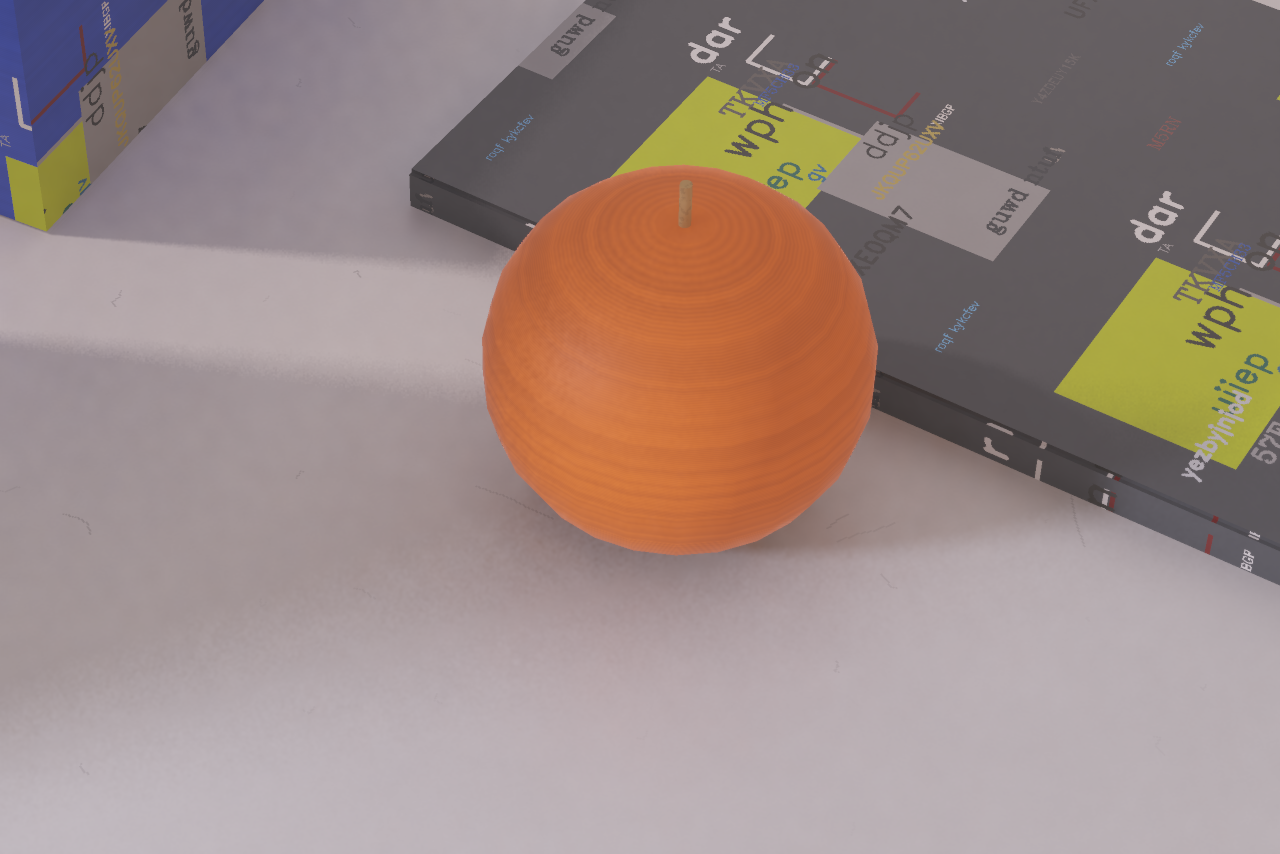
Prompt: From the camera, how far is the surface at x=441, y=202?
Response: 74.8 cm

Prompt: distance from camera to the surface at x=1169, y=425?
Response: 69.5 cm

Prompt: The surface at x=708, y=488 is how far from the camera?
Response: 63.8 cm

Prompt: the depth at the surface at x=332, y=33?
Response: 79.8 cm

